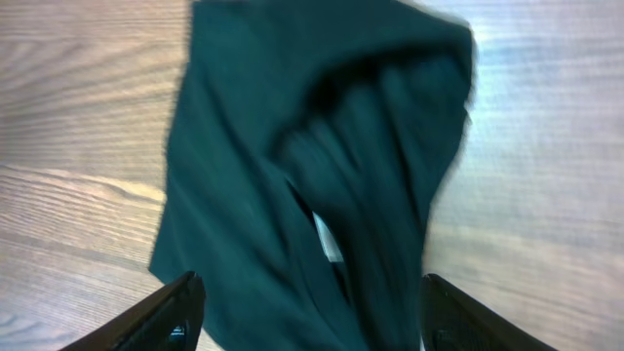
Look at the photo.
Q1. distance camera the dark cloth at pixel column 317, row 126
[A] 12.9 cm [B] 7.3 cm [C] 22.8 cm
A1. C

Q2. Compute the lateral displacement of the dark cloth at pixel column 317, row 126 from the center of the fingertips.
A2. Right: 0.5 cm

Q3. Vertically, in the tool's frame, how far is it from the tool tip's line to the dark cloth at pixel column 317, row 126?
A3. Up: 0.8 cm

